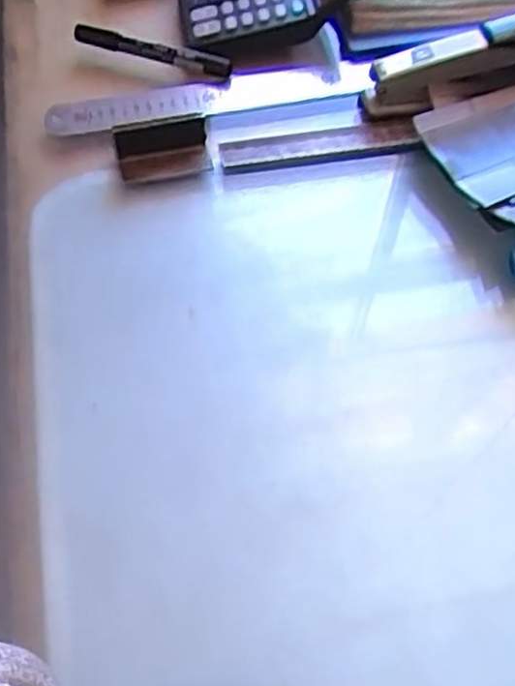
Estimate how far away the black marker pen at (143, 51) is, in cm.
57.7
